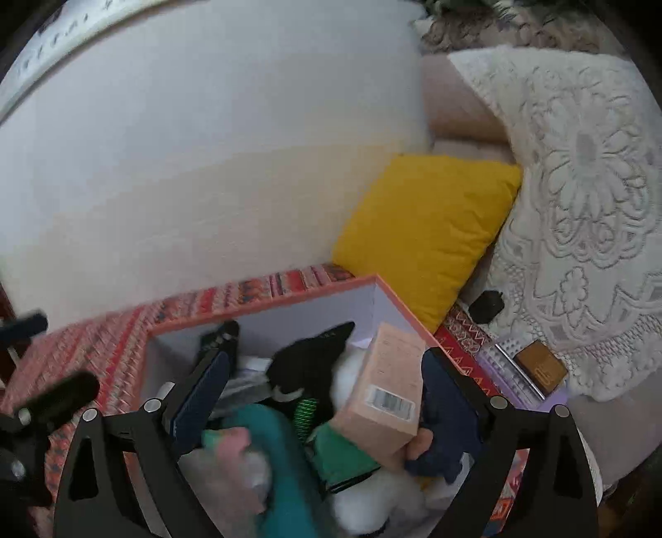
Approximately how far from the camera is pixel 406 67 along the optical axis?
0.519 metres

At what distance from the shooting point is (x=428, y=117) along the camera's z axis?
1.936ft

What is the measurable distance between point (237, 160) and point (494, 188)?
1.849 ft

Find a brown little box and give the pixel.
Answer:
(542, 368)

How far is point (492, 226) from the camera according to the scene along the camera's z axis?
38.4 cm

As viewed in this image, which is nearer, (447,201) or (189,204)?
(447,201)

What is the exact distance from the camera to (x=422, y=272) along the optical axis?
0.464 m

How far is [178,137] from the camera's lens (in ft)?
1.541

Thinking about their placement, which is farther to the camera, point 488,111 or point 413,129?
point 413,129

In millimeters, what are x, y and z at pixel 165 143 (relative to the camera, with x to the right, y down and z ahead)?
(-397, -336, 465)

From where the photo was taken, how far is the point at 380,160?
64.3 cm

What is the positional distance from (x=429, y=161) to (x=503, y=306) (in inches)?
13.87

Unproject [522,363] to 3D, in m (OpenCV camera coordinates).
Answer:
(0.315, 0.134, 0.306)

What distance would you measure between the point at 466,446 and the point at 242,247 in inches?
26.16

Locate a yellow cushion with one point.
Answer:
(426,232)

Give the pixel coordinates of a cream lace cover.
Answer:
[579,207]

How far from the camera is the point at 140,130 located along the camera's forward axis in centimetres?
42.3

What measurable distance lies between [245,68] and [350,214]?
0.496 metres

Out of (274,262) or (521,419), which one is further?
(274,262)

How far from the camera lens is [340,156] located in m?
0.611

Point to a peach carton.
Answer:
(385, 385)
